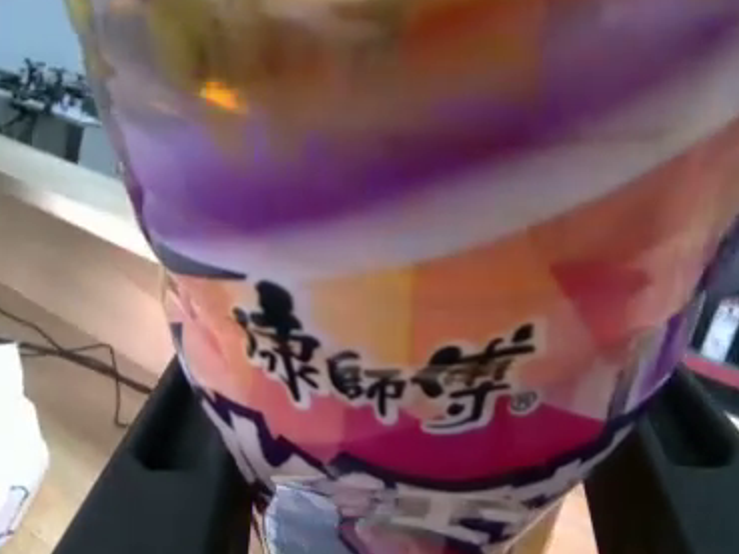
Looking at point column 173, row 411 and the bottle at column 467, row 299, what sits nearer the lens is the bottle at column 467, row 299.
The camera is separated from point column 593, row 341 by 63 mm.
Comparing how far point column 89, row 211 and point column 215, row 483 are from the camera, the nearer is point column 215, row 483.
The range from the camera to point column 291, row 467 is 76 mm.
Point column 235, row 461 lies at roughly 84 mm from the camera.
